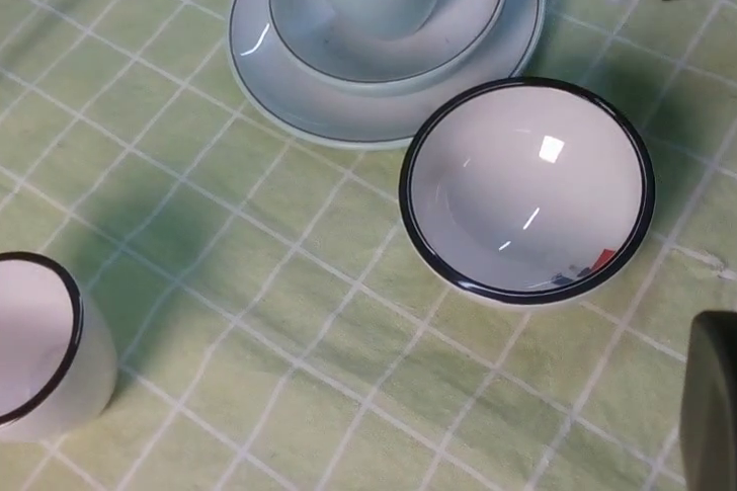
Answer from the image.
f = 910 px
If a crop mistakenly cut the cup out of the photo, which half was removed, right or left? -> left
Is it true that the cup is anywhere but the right half of the image? -> yes
Sorting detections by x descending, would the bowl seen at (525, 185) come after or before an object sitting exactly at the image centre? -> before
